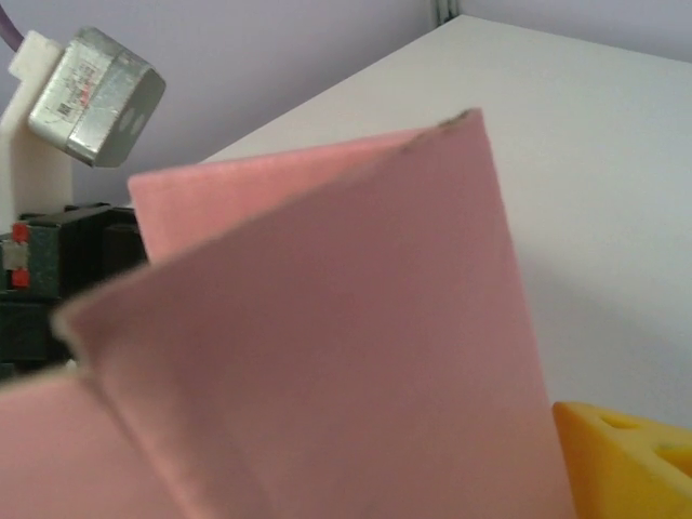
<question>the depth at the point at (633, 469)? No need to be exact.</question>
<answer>0.07 m</answer>
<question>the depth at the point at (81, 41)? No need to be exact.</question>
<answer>0.15 m</answer>
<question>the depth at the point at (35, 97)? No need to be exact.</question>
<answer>0.15 m</answer>
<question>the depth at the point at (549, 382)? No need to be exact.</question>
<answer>0.27 m</answer>
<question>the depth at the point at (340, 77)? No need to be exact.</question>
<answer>0.70 m</answer>
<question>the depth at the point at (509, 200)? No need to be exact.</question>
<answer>0.38 m</answer>
